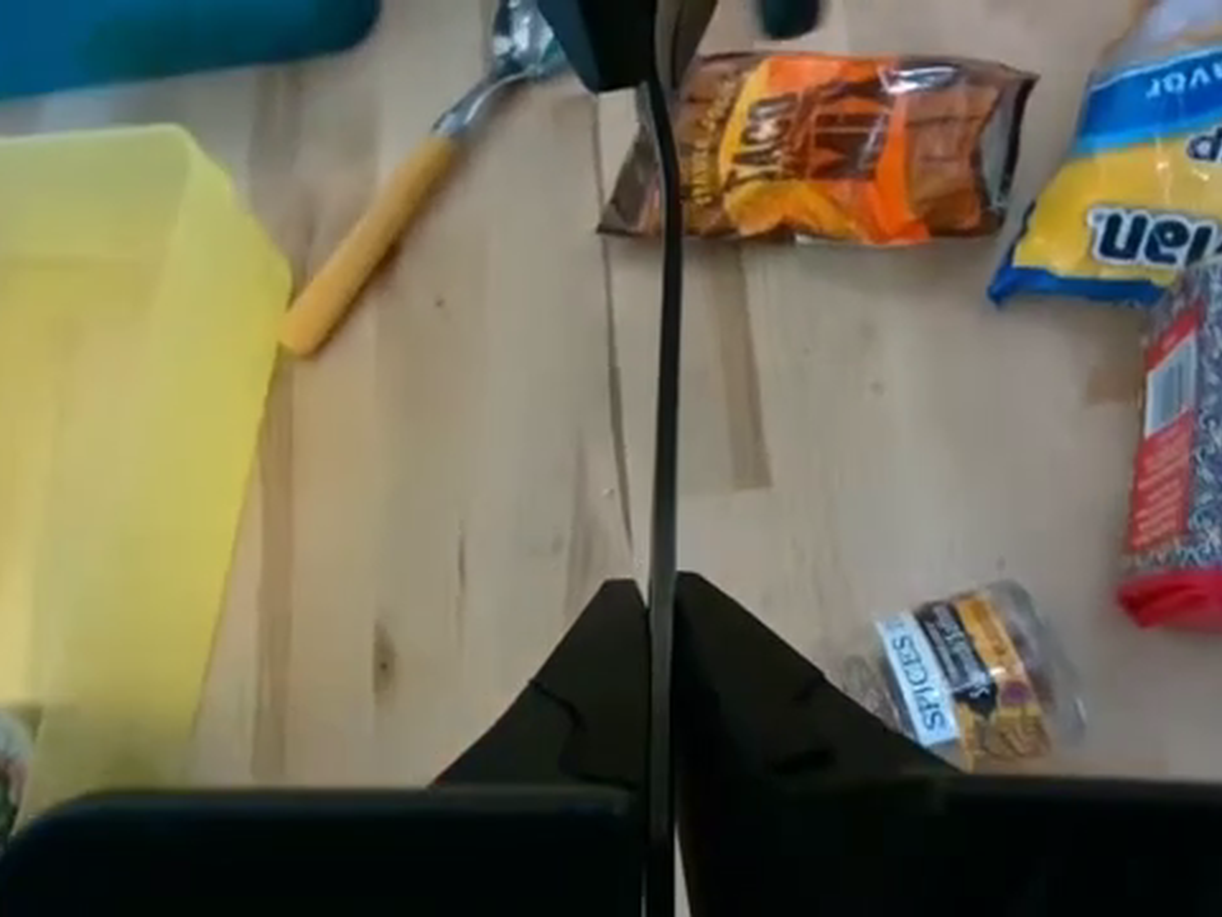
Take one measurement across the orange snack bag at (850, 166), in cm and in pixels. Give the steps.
Actual span ≈ 5.6 cm
Edge pixels: (848, 240), (855, 59)
Span in pixels = sqrt((855 - 848)^2 + (240 - 59)^2) = 181 px
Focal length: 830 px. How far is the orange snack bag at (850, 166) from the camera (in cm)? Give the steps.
Distance = focal length * actual span / span in pixels = 830 * 5.6 / 181 = 25.7 cm
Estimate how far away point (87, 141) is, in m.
0.274
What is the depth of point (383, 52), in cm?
33.5
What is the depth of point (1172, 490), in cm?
18.7
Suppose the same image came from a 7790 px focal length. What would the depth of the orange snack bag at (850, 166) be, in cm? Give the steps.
Distance = focal length * actual span / span in pixels = 7790 * 5.6 / 181 = 241.0 cm
